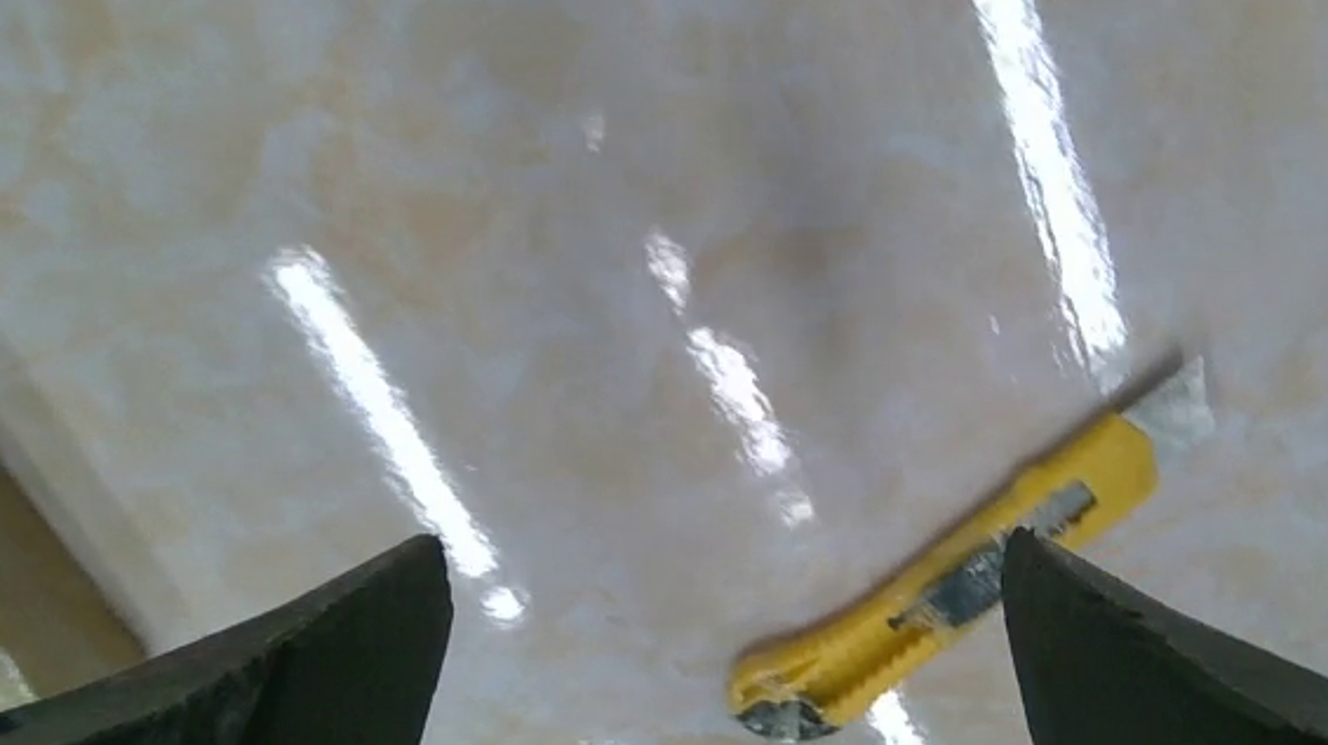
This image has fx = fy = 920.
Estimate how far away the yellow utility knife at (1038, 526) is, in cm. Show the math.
True size ≈ 14.3 cm
Endpoints: (745, 723), (1208, 413)
Size in the image = sqrt((1208 - 745)^2 + (723 - 413)^2) = 557 px
Depth = focal length * true size / size in the image = 920 * 14.3 / 557 = 23.6 cm
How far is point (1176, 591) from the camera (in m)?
0.243
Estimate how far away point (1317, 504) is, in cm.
23.2
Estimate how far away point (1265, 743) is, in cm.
7.4
